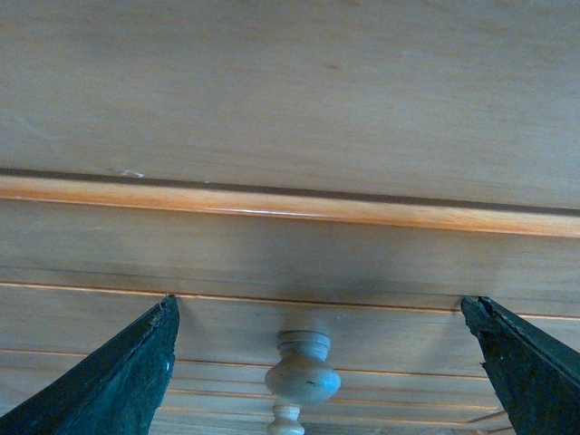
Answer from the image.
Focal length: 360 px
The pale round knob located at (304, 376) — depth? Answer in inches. approximately 4.4 inches
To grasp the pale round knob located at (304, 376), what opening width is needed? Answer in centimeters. approximately 1.9 centimeters
